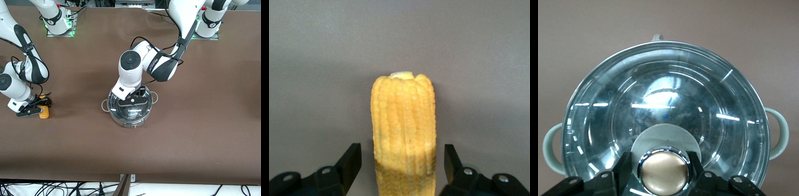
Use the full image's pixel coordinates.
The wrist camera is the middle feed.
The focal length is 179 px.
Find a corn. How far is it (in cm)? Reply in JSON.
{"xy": [403, 132], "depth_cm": 12.3}
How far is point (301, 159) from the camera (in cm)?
16.9
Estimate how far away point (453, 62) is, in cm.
16.3
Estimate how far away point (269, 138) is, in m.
0.166
